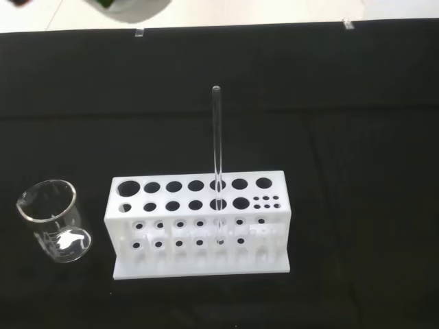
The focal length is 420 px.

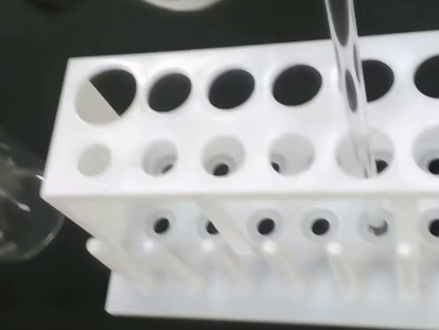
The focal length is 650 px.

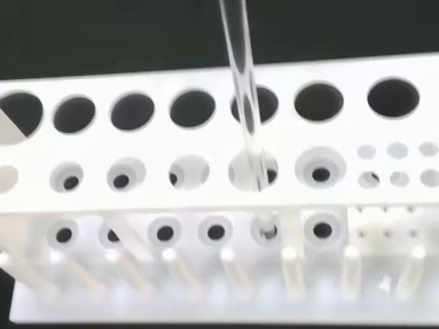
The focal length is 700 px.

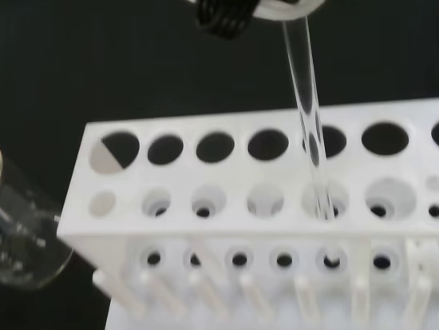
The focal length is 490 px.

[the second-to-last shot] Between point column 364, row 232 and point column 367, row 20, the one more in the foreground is point column 364, row 232.
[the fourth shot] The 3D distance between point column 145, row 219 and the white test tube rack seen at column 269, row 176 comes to 2.6 inches.
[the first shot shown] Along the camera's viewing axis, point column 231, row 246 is 21.6 inches out.
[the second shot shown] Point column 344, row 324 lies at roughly 12.0 inches from the camera.
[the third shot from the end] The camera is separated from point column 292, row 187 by 9.8 inches.
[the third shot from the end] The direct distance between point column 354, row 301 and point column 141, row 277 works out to 4.2 inches.
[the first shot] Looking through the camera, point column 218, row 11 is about 43.1 inches away.
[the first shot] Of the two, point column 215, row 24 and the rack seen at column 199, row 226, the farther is point column 215, row 24.
